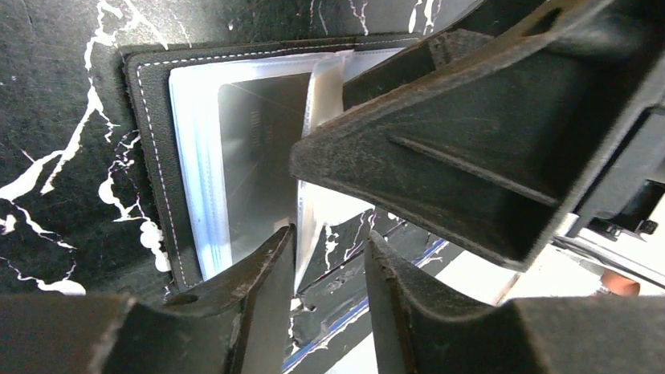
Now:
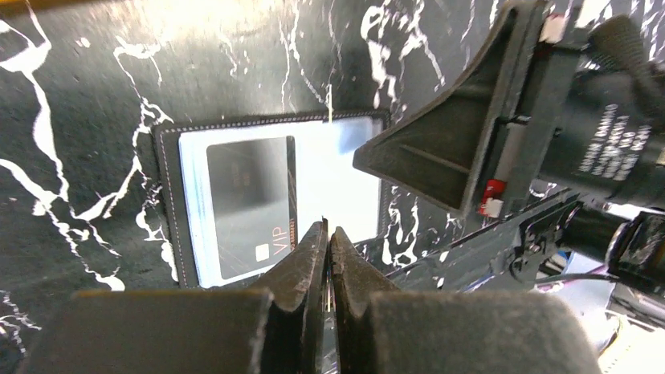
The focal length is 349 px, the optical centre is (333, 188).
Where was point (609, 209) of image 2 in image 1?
hidden
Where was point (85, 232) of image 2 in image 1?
[9, 219]
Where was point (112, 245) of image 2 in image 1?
[61, 235]
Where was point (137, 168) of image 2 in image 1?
[96, 109]
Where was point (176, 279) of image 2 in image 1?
[165, 269]
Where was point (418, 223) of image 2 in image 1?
hidden
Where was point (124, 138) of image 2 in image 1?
[67, 52]
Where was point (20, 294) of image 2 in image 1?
out of view
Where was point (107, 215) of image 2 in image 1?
[47, 188]
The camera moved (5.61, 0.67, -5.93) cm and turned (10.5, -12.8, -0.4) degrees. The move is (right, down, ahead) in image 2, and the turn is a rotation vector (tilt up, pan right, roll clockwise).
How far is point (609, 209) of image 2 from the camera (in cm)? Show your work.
Same point in image 1: hidden, so can't triangulate
Depth by eye ≈ 47.6 cm
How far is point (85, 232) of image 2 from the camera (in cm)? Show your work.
Same point in image 1: (9, 219)
Lens distortion: small
With the camera's turn undone = (9, 219) rotated by (-10.5, 12.8, 0.4) degrees = (124, 274)
Parallax in y = 274 - 232 = 42 px
Pixels from centre = 274 - 188 = 86 px
Depth = (focal length · move down - pixels from centre · move ahead) / parallax = (349 · 0.67 - 86 · (-5.93)) / 42 = (233.83 - (-509.98)) / 42 = 743.81 / 42 = 17.7 cm
